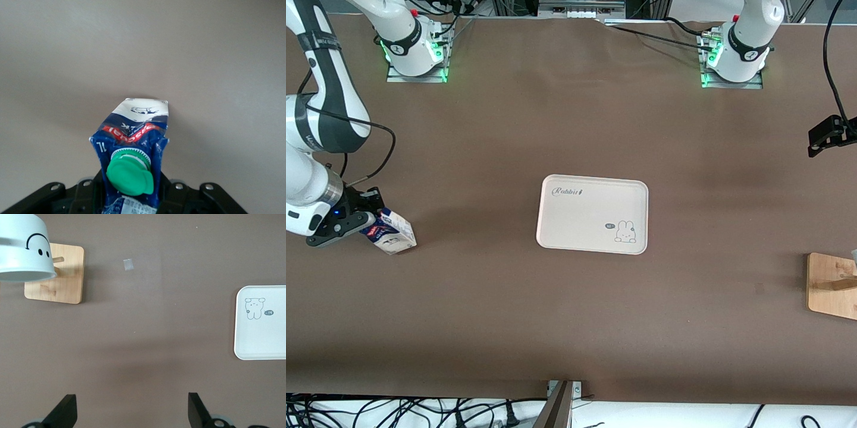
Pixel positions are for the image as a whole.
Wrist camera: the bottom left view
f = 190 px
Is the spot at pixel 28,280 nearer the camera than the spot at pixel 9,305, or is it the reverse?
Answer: the spot at pixel 28,280
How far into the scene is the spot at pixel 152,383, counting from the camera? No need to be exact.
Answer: 57 cm
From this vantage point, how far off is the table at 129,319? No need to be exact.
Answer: 56 cm
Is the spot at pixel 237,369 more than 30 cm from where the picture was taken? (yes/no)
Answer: yes
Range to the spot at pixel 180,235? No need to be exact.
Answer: 53 cm
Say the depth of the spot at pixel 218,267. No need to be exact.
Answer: 54 cm
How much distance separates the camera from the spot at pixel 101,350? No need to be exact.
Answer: 57 cm
